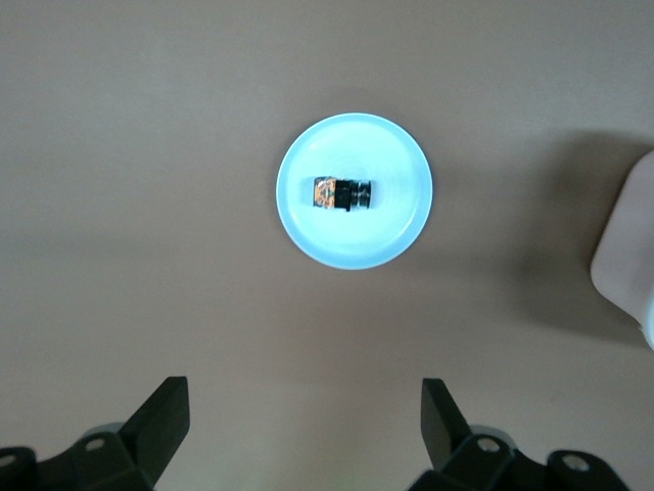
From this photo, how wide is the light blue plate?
0.187 m

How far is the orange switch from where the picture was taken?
0.460 m

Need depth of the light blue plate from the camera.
0.501 m

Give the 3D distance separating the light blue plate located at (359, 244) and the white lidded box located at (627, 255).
0.298 m

